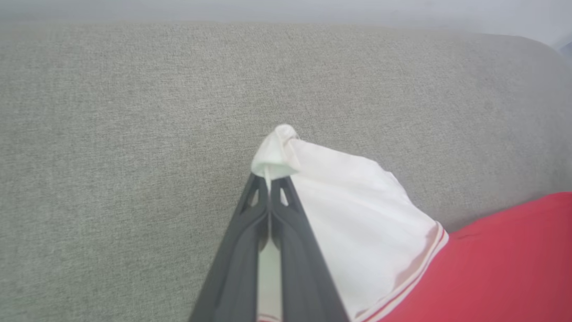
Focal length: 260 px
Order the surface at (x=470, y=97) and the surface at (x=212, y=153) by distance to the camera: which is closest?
the surface at (x=212, y=153)
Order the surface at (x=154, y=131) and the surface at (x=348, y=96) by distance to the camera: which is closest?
the surface at (x=154, y=131)
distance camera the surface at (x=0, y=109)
about 7.0 inches
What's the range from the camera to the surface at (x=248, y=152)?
about 8.6 inches
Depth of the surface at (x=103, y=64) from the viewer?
about 8.4 inches
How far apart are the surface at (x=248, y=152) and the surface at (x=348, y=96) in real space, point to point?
about 5.1 inches
